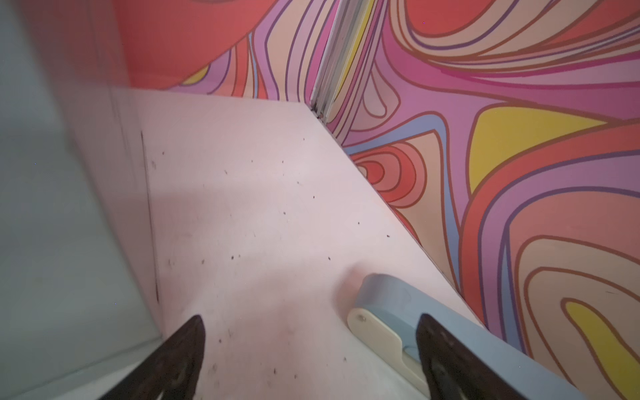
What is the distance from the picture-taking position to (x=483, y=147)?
0.880ft

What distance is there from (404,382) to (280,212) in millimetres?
181

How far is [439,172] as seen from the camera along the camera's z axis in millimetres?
317

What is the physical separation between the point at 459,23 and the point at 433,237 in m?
0.263

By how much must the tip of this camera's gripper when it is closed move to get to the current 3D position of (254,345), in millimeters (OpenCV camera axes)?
(-37, 50, 70)

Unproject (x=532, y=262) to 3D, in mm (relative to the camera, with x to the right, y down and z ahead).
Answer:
(245, 64, 243)

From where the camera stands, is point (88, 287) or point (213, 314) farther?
point (213, 314)

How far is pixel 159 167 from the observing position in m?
0.248

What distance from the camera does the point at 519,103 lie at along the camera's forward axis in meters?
0.236

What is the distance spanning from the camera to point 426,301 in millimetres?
169

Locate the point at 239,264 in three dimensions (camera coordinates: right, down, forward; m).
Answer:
(-0.060, 0.054, 0.200)

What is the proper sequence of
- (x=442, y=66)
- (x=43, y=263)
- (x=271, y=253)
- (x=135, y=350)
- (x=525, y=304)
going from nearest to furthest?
(x=43, y=263)
(x=135, y=350)
(x=271, y=253)
(x=525, y=304)
(x=442, y=66)

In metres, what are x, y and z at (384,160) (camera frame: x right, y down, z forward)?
(0.138, -0.066, 0.401)

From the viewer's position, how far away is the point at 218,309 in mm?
172

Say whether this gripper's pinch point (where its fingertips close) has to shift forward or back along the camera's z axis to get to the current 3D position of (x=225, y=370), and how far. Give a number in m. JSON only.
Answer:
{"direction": "forward", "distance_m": 0.056}

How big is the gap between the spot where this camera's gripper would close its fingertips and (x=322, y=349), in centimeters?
10.2

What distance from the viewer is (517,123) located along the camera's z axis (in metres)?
0.239

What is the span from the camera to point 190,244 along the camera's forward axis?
0.199 metres

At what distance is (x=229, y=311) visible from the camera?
6.81 inches

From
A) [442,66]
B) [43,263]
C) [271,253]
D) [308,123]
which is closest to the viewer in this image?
[43,263]

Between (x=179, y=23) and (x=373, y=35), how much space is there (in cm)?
30.9

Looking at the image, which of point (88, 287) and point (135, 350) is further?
point (135, 350)

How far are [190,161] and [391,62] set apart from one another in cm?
33.6

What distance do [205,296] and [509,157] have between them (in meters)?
0.332

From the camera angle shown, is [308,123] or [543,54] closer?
[543,54]

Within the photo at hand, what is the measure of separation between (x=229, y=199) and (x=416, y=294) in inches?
7.76

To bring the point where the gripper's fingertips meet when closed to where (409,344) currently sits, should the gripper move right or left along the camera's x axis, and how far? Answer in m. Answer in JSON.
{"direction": "right", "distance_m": 0.076}
